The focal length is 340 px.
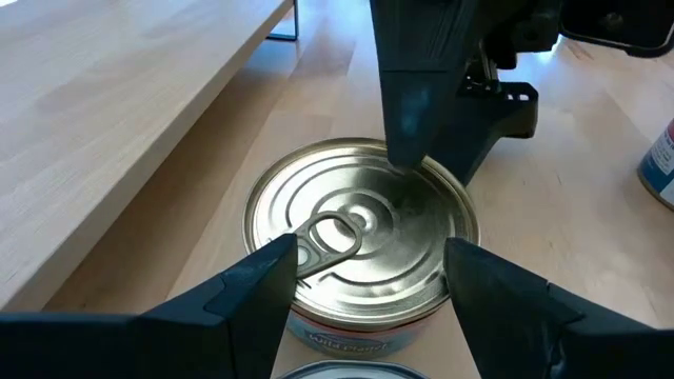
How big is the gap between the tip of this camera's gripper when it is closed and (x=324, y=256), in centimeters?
1.5

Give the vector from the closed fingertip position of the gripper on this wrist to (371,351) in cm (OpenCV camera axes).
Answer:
(0.1, 3.5, 0.7)

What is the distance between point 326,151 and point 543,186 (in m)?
0.135

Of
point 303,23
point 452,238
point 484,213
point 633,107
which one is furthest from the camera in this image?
point 303,23

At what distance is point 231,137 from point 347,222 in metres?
0.123

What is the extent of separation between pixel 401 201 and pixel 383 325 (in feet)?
0.153

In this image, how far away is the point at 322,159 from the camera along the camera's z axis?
0.139 m

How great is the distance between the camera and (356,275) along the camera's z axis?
0.350 feet

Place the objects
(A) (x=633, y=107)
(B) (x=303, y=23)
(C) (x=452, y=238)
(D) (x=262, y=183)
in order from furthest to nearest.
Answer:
1. (B) (x=303, y=23)
2. (A) (x=633, y=107)
3. (D) (x=262, y=183)
4. (C) (x=452, y=238)

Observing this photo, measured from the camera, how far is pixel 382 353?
12.2cm

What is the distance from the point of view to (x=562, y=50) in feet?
1.089

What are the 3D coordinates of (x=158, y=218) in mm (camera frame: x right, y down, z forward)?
(-88, 12, 164)

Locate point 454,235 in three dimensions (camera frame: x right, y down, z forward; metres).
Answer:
(0.039, 0.014, 0.117)

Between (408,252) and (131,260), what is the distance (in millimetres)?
119

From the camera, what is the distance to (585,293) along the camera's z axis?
0.493ft

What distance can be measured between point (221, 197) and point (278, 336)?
0.107 m

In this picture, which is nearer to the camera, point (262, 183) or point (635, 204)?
point (262, 183)

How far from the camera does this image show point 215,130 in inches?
8.38

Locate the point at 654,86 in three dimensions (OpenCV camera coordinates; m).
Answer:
(0.268, -0.091, 0.287)

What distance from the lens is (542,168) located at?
0.676ft

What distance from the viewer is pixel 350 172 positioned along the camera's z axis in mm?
135

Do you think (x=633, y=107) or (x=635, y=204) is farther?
(x=633, y=107)

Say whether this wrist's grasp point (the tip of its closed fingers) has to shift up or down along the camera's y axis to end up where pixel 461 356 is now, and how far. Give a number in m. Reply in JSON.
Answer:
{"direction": "down", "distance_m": 0.043}

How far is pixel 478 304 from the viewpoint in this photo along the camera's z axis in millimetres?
84

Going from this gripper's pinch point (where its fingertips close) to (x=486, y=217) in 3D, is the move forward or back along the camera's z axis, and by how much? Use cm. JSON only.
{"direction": "forward", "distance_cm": 6.8}

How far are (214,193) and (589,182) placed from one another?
0.214 m

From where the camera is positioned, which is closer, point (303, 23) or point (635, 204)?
point (635, 204)
